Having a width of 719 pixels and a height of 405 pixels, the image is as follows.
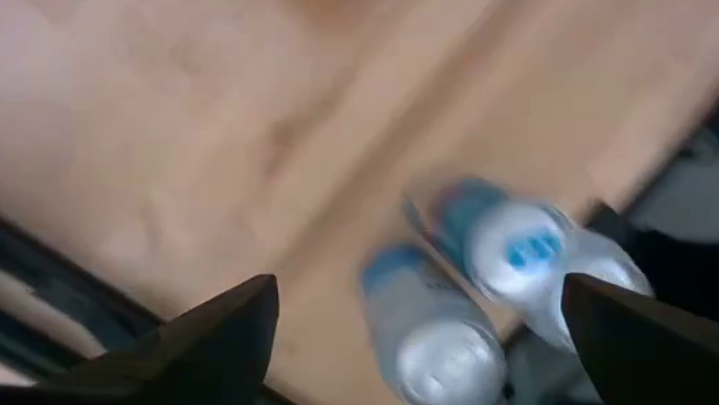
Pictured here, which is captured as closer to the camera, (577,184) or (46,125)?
(46,125)

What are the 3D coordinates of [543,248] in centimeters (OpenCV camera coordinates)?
(8.5, 2.1, 19.8)

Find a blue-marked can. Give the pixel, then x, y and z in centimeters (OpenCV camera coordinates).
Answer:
(517, 246), at (7.2, 2.0, 19.5)

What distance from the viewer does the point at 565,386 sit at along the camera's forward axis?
365 millimetres

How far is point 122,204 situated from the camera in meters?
0.30

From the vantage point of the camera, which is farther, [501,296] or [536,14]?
[536,14]

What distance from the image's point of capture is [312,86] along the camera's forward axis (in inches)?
11.77

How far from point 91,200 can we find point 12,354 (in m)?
0.11

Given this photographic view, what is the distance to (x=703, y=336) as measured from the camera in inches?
2.64

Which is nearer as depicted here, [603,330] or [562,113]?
[603,330]

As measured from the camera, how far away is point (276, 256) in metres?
0.32

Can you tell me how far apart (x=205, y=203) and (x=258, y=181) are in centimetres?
3.9

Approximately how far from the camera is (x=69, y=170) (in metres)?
0.29

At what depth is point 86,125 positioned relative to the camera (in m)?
0.29

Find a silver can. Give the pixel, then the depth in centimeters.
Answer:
(436, 356), 20.8 centimeters

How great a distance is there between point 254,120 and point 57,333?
0.20 m

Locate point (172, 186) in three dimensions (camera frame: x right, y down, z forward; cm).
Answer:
(-12.5, -1.0, 30.1)

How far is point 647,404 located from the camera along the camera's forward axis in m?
0.07

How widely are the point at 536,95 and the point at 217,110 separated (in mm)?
225
